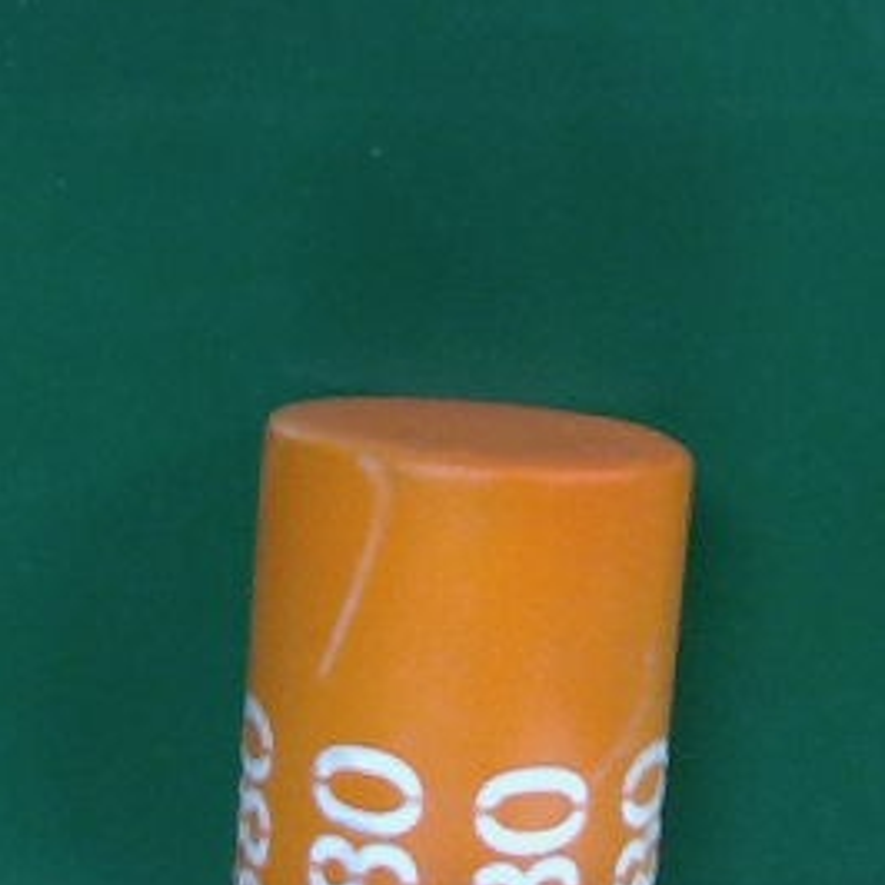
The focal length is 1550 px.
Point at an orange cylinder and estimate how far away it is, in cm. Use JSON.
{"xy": [470, 560], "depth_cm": 14.0}
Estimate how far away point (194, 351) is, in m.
0.182
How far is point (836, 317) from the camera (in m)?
0.183
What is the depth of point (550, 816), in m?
0.145
